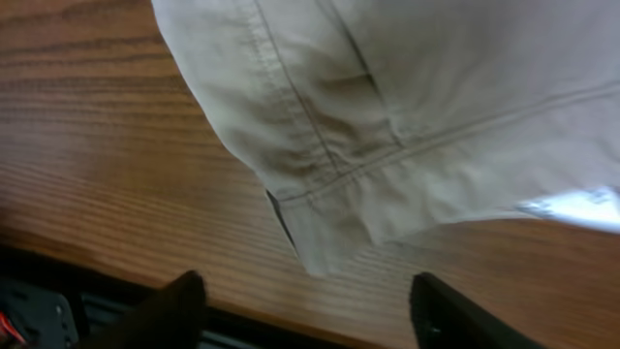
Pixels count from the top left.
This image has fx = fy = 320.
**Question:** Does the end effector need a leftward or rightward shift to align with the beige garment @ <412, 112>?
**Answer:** right

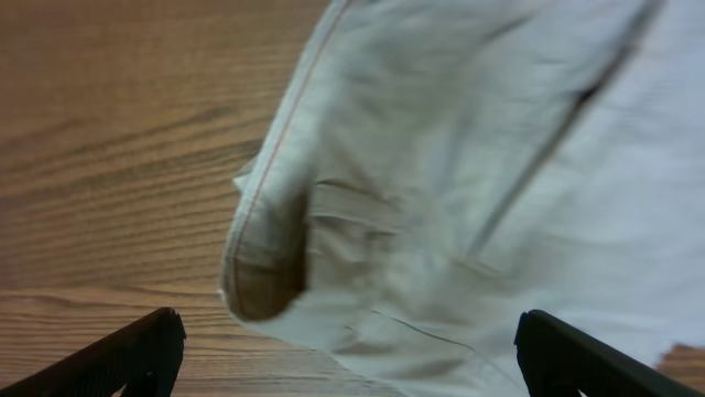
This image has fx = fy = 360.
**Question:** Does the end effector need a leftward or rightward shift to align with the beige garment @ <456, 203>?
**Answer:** right

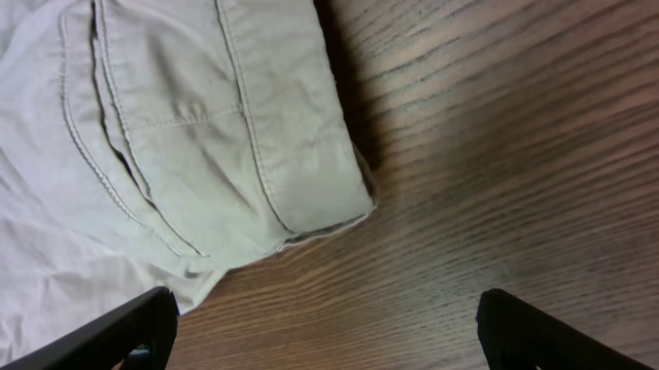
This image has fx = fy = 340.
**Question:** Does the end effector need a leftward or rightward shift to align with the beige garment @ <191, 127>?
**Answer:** left

